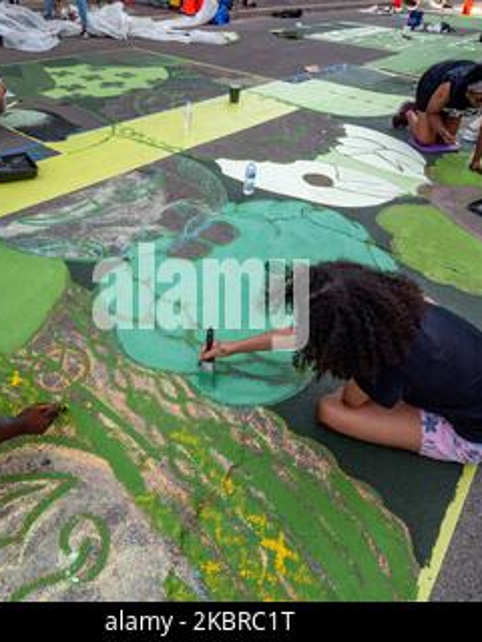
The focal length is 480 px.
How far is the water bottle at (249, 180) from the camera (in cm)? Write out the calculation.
Endpoints: (251, 160), (248, 196)
True span ≈ 31.8 cm
Span in pixels = √((251 - 248)² + (196 - 160)²) = 36 px
Distance = focal length · true span / span in pixels = 480 · 31.8 / 36 = 424.0 cm
